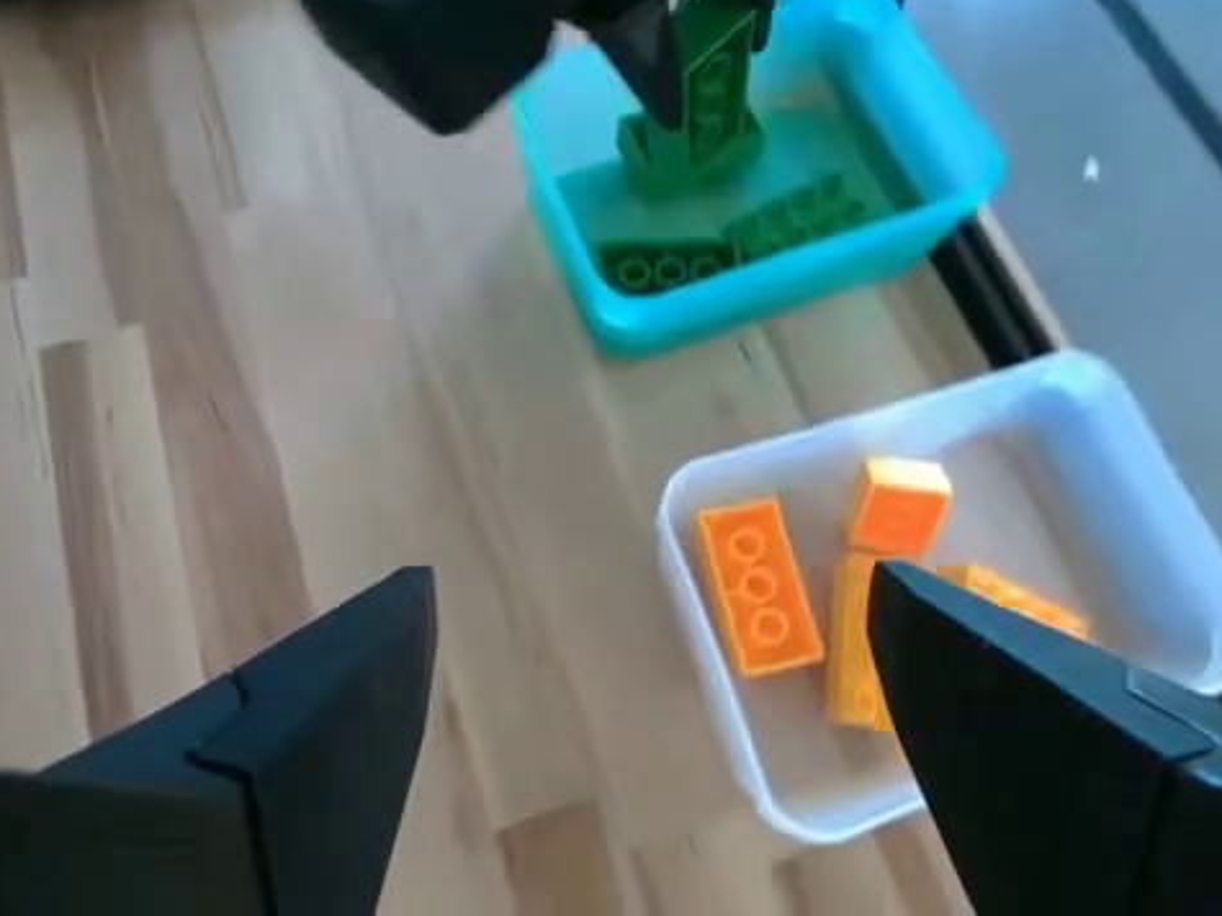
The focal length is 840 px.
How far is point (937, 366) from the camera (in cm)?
39.1
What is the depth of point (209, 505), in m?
0.341
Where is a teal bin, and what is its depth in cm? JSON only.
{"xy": [860, 106], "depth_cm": 42.3}
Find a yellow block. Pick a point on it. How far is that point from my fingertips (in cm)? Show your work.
Where the fingertips would meet: pixel (663, 598), depth: about 10.9 cm
Yellow block: pixel (901, 500), depth: about 32.9 cm
Forward = object depth - fingertip depth = 32.9 - 10.9 = 22.0 cm
Right of the fingertips: about 11.5 cm
Down from the fingertips: about -0.1 cm
Total distance = sqrt(forward^2 + right^2 + down^2) = sqrt(22.0^2 + 11.5^2 + (-0.1)^2) = 24.8 cm
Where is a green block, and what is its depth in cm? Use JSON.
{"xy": [649, 268], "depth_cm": 38.1}
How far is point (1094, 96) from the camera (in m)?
1.632
